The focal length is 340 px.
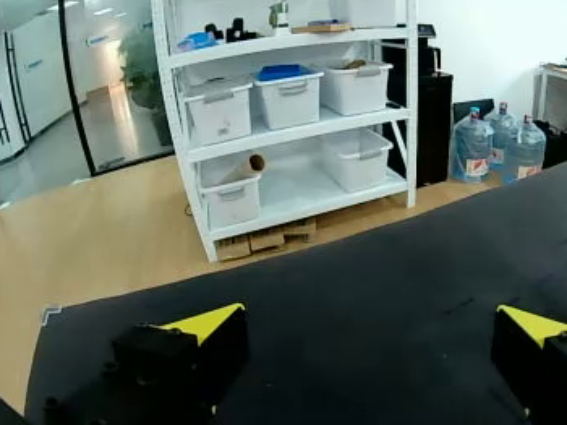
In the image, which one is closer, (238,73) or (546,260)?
(546,260)

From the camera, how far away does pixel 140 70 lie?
2.523m

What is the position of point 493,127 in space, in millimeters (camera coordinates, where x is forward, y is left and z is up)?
(1737, -1255, 515)

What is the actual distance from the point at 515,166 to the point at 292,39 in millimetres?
1490

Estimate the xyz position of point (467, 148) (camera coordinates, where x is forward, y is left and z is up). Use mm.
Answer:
(1780, -1077, 376)

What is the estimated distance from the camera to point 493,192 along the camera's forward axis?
0.512m

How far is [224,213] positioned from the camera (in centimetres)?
158.7

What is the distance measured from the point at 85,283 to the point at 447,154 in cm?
223.4

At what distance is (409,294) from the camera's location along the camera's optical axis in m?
0.363

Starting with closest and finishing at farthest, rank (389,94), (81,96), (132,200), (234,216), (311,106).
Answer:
(311,106), (234,216), (389,94), (132,200), (81,96)

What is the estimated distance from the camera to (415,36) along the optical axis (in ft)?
4.374

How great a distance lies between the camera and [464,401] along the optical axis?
23.4cm

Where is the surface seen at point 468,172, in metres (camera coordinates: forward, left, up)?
(1.841, -1.117, 0.235)

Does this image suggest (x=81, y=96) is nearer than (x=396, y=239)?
No

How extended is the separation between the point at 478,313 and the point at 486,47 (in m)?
2.313

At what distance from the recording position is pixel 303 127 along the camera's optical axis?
4.718 feet

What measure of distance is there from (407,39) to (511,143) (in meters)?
0.931

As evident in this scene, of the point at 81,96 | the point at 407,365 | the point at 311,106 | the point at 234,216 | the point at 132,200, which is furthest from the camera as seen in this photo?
the point at 81,96

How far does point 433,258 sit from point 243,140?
3.697 ft

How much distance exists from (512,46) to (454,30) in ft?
1.872

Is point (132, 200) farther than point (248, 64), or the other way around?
point (132, 200)

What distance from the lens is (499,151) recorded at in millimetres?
1755

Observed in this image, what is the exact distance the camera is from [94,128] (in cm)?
270.6
